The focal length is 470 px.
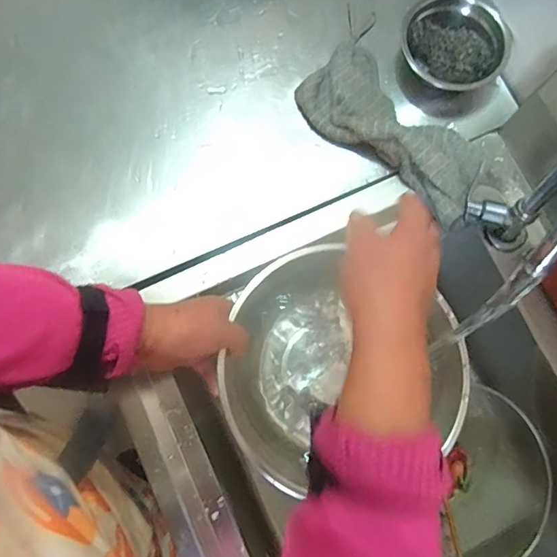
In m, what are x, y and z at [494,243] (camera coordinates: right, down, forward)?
(0.263, -0.043, 0.576)

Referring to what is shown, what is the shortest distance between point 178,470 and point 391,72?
546mm

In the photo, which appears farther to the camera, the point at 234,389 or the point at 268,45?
the point at 268,45

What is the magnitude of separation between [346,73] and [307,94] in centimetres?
5.5

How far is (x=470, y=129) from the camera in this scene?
1.928 ft

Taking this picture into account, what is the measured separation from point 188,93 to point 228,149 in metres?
0.09

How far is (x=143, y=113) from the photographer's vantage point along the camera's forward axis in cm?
58.3

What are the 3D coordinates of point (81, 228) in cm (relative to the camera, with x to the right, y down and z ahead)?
(-23.8, -6.0, 56.8)

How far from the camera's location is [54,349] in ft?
1.15

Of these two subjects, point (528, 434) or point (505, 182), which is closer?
point (505, 182)

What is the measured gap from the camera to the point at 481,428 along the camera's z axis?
716 mm

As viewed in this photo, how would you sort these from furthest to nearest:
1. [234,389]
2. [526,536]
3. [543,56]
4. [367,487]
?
[526,536], [543,56], [234,389], [367,487]

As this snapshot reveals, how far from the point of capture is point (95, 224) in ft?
1.87

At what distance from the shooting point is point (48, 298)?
35.1 cm

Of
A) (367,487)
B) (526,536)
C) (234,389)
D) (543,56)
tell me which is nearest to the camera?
(367,487)

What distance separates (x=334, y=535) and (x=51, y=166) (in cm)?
52.3

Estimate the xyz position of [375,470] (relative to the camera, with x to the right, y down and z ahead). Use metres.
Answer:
(0.054, 0.107, 0.264)

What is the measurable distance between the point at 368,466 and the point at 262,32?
1.794 feet

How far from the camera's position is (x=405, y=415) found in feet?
0.90

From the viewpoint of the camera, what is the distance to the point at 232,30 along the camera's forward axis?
1.987 ft

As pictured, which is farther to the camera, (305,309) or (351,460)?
(305,309)

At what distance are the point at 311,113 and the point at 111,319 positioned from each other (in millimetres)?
351

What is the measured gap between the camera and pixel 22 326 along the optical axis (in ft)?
1.10
